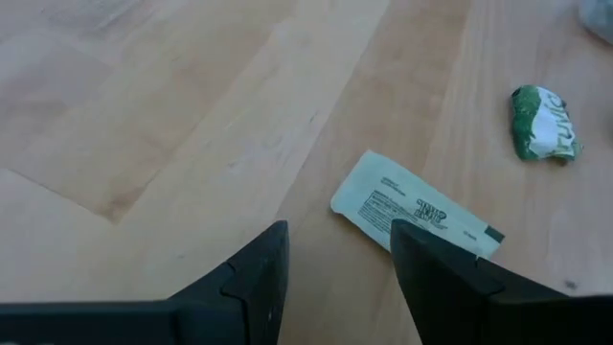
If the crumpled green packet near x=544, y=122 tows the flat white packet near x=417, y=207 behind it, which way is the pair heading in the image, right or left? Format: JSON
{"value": "right"}
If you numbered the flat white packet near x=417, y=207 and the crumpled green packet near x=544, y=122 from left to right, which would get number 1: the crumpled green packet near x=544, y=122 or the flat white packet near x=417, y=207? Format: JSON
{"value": "the flat white packet"}
